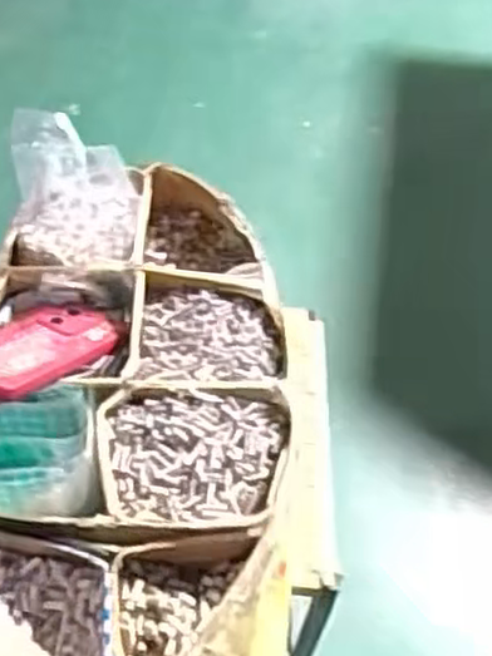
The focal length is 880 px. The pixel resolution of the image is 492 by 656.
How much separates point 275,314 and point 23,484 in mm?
288

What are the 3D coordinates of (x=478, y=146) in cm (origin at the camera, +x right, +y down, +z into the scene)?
(42.2, -33.6, 164.7)

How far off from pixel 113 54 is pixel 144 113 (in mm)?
141

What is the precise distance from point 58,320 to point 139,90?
104.4 cm

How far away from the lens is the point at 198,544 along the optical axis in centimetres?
71.3

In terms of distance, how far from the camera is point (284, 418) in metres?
0.778

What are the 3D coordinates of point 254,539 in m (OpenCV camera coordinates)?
(0.004, 0.159, 0.713)

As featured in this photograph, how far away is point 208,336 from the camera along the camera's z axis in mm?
827

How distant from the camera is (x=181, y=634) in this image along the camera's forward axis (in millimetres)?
702

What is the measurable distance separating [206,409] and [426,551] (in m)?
0.655

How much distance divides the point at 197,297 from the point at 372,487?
2.084 ft

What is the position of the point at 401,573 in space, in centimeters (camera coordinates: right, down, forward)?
(20.9, 33.5, 133.3)

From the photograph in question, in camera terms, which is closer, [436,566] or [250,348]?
[250,348]

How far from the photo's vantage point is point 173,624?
2.313 feet

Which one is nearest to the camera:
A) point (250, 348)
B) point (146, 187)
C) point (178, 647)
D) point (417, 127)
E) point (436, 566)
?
point (178, 647)

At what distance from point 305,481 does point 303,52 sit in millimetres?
1159

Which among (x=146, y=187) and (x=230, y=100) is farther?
(x=230, y=100)

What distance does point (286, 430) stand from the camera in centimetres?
77.4

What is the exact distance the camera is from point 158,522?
27.80 inches

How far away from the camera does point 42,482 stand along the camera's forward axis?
69.0cm

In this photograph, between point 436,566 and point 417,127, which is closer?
point 436,566

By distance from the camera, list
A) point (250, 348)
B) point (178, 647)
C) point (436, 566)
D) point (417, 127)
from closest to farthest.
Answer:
1. point (178, 647)
2. point (250, 348)
3. point (436, 566)
4. point (417, 127)

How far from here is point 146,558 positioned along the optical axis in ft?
2.338
